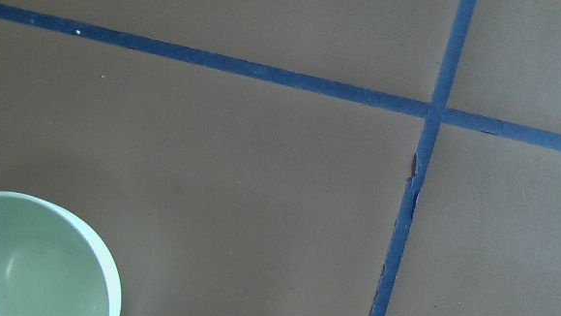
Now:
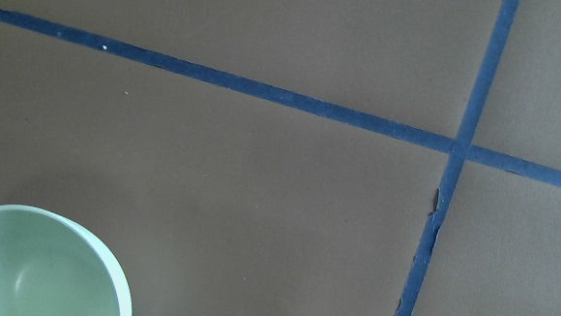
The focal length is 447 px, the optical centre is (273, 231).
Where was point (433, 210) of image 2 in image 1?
[412, 175]
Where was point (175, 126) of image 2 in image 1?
[153, 106]
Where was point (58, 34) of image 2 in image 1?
[31, 21]
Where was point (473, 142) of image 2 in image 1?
[448, 105]
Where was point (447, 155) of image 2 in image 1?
[423, 120]
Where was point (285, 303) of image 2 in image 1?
[272, 275]
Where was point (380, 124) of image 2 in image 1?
[355, 92]
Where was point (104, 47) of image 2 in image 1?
[78, 31]
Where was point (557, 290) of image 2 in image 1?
[537, 246]
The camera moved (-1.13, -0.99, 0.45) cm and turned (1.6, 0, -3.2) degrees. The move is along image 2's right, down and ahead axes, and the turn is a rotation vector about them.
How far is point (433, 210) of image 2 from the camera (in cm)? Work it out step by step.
Match in image 1: (412, 175)
Lens distortion: small
Without the rotation = (412, 175) rotated by (-1.6, 0, 3.2) degrees = (414, 195)
Disparity in x = 414 - 433 = -19 px
Pixels from centre = 414 - 273 = 141 px
Depth = (focal length · move right - pixels from centre · move ahead) / disparity = (447 · (-1.13) - 141 · 0.45) / (-19) = (-505.11 - 63.45) / (-19) = -568.56 / (-19) = 29.9 cm
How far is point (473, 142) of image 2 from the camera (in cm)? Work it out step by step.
Match in image 1: (448, 105)
Lens distortion: small
Without the rotation = (448, 105) rotated by (-1.6, 0, 3.2) degrees = (453, 128)
Disparity in x = 453 - 473 = -20 px
Pixels from centre = 453 - 273 = 180 px
Depth = (focal length · move right - pixels from centre · move ahead) / disparity = (447 · (-1.13) - 180 · 0.45) / (-20) = (-505.11 - 81) / (-20) = -586.11 / (-20) = 29.3 cm
